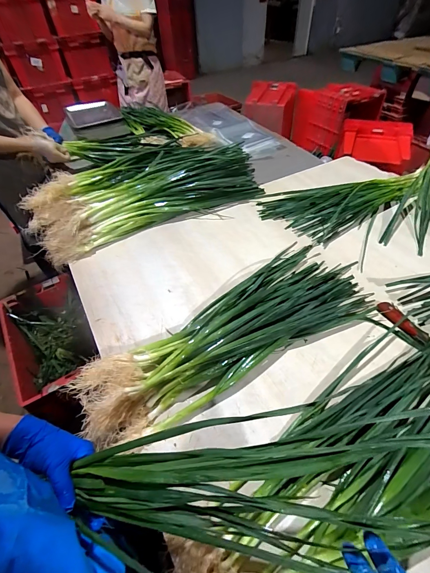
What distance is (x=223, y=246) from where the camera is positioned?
2.875ft

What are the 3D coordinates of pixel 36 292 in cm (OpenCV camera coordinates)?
(-91.9, 3.0, 146.6)

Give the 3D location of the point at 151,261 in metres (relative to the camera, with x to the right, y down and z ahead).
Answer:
(-0.189, -0.075, 0.843)

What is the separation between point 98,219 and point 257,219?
0.51m

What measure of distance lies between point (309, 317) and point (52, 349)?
4.178ft

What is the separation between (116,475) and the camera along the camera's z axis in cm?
34.6

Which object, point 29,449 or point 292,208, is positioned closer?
point 29,449

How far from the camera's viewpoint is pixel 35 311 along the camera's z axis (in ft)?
4.87

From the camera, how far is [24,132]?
3.871ft

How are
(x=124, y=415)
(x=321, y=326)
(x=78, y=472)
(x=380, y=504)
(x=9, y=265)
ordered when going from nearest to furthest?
(x=78, y=472) < (x=380, y=504) < (x=124, y=415) < (x=321, y=326) < (x=9, y=265)

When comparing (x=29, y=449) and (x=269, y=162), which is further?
(x=269, y=162)

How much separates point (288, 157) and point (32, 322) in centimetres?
149.7

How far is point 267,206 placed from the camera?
972 millimetres

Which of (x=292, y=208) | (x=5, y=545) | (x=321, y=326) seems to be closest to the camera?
(x=5, y=545)

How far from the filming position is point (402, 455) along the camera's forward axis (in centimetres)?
47.0

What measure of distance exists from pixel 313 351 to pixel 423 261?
0.45 metres

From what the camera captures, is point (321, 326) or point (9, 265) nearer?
point (321, 326)

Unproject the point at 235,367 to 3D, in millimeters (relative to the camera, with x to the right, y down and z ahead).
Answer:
(41, 165, 580)

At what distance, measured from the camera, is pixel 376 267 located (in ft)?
2.55

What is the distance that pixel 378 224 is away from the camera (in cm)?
90.9

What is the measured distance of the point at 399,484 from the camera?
44.5 centimetres

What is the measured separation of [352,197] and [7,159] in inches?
52.54

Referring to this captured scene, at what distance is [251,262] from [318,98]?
7.538 feet
